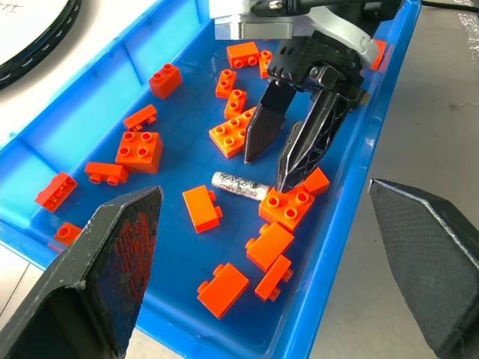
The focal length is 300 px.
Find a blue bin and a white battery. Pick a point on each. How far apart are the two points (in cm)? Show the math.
Blue bin: at (78, 130), depth: about 23.9 cm
White battery: at (243, 187), depth: about 22.5 cm
Offset across the image: about 14.2 cm
Depth offset = 23.9 - 22.5 = 1.4 cm
Distance = sqrt(offset across the image^2 + depth offset^2) = sqrt(14.2^2 + 1.4^2) = 14.3 cm
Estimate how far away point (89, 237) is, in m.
0.064
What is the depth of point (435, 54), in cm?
31.5
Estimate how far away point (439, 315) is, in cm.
6.6
